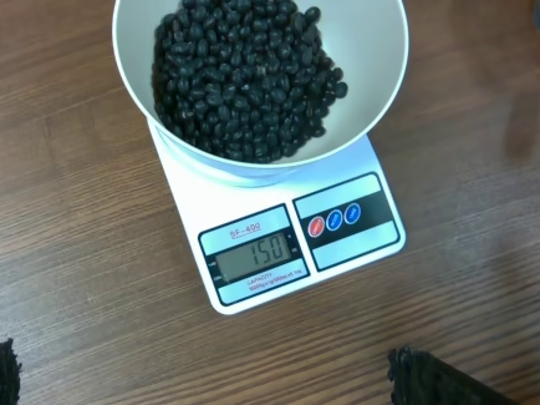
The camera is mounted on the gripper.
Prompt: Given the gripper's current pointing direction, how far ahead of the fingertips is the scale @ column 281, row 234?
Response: The remaining forward travel before the fingers are even with the scale @ column 281, row 234 is 18.8 centimetres.

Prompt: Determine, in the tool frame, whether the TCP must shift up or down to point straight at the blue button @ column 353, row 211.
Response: For pointing at the blue button @ column 353, row 211, the required vertical shift in the gripper's own frame is down.

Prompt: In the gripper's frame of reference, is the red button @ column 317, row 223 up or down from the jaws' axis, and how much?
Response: The up/down move of the end effector in its own frame that lines it up with the red button @ column 317, row 223 is 5.6 centimetres down.

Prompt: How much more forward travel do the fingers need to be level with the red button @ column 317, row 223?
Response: The remaining forward travel before the fingers are even with the red button @ column 317, row 223 is 19.3 centimetres.

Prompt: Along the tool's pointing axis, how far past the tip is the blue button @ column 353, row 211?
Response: The forward distance from the fingertips along the tool axis to the blue button @ column 353, row 211 is 19.9 centimetres.

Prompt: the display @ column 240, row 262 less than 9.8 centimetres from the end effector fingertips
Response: no

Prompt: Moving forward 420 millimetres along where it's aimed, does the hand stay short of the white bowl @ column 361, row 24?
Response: no

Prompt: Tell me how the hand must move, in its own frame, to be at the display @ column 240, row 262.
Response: Measured from the fingertips in the end effector's frame, the display @ column 240, row 262 lies 1.9 centimetres right, 7.8 centimetres down and 17.7 centimetres forward.

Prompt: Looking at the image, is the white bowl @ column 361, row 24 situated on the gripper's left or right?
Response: In this image, the white bowl @ column 361, row 24 sits on the gripper's right.

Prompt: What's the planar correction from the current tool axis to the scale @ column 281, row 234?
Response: To center the scale @ column 281, row 234 on the tool axis, the gripper moves 4.8 centimetres right and 6.2 centimetres down.

